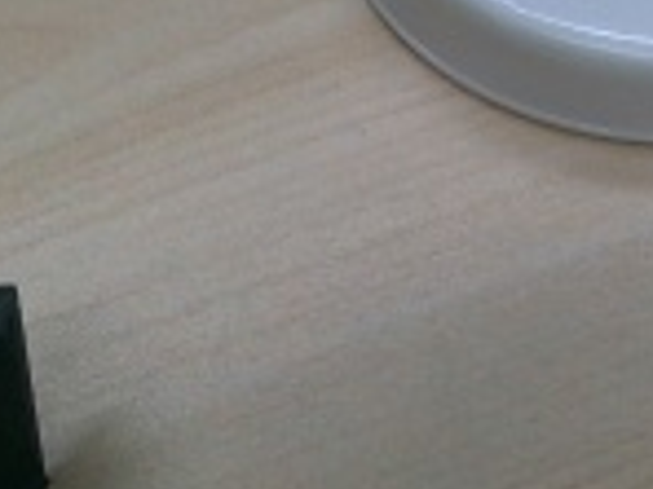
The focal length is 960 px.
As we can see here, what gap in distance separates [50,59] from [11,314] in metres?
0.06

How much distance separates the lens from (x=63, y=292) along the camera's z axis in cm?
11.3

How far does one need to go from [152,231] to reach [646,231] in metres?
0.06

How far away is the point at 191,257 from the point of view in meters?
0.11

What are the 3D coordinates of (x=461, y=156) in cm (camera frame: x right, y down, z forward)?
(1.7, -1.1, 11.6)

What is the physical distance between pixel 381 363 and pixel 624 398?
0.03 m

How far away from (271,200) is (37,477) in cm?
4.1

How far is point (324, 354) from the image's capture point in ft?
0.35

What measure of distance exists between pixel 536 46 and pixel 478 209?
2.0 centimetres

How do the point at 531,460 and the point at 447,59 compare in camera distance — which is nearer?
the point at 531,460

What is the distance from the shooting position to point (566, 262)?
0.11 meters

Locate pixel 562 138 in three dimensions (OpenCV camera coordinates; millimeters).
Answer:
(29, -13, 116)

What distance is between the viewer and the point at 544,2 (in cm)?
11.1

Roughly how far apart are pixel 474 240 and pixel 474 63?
2.2cm

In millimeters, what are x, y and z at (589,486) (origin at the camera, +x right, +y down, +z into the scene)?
(27, 25, 97)

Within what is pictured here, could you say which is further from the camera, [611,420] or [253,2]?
[253,2]

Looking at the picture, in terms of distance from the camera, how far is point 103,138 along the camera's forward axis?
12.2 centimetres

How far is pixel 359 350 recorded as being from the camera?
0.11 metres

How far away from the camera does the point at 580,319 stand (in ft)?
0.35

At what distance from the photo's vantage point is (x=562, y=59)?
110mm
